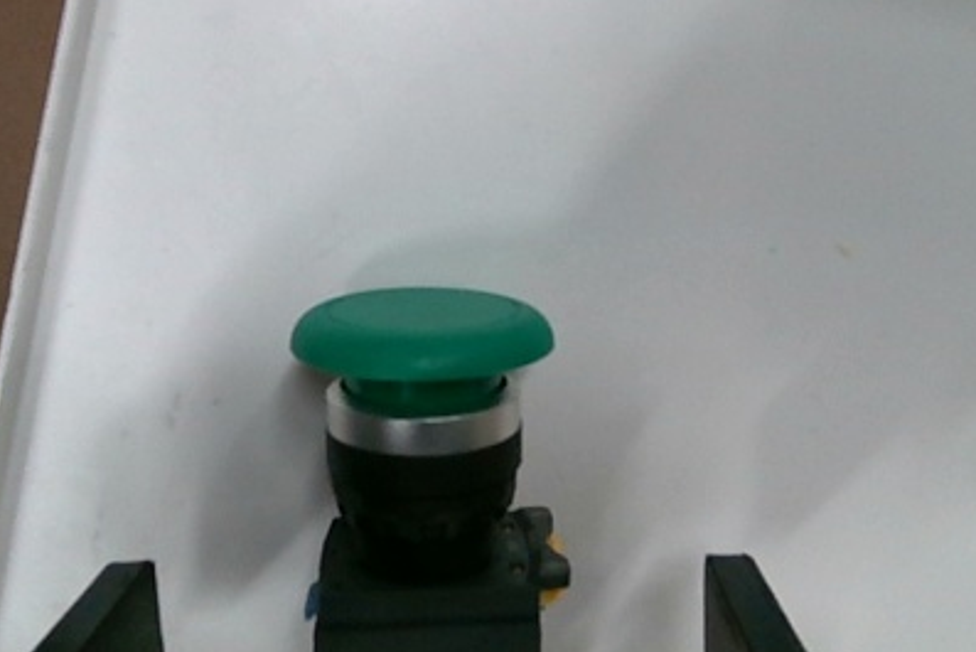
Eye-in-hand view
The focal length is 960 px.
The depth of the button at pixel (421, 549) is 16 centimeters.
